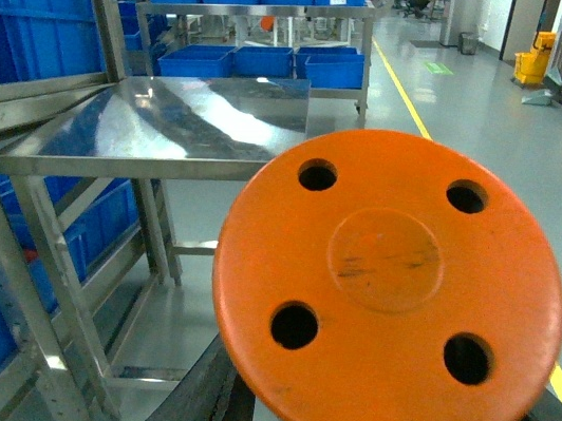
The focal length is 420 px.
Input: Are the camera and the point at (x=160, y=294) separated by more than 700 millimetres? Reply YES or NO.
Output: YES
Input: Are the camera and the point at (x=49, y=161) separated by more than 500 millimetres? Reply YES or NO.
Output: YES
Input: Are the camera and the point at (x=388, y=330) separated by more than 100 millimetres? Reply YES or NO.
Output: NO
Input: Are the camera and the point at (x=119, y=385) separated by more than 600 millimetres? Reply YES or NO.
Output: YES
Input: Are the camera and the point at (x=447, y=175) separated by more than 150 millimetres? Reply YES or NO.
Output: NO
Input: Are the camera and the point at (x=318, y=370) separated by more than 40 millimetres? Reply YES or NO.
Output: YES
